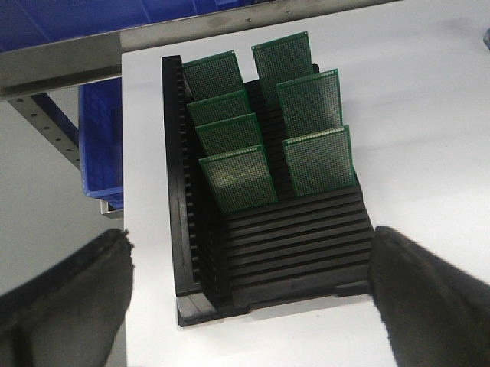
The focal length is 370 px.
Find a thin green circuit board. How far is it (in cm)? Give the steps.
Location: (308, 99)
Endpoints: (282, 110), (340, 97)
Size in the image = √((340 - 282)² + (110 - 97)²) = 59 px
True size ≈ 5.9 cm
Distance = focal length · true size / size in the image = 370 · 5.9 / 59 = 37.0 cm
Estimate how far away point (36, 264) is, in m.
1.170
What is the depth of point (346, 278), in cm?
33.5
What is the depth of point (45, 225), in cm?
122.9
